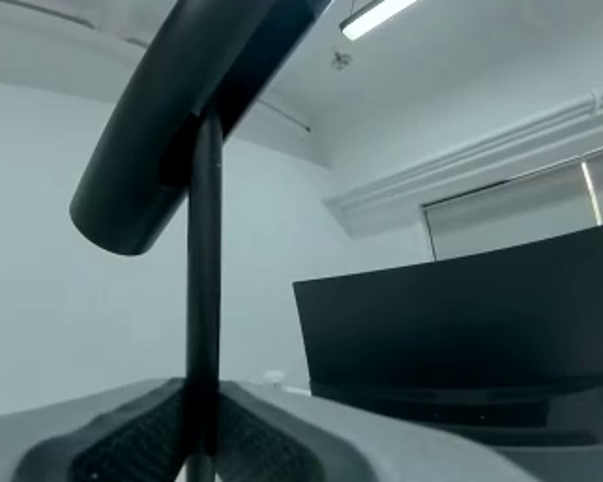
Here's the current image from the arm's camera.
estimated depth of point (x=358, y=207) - 3.38 meters.
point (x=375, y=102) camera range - 3.25 meters.
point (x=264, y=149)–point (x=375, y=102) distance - 1.56 meters.
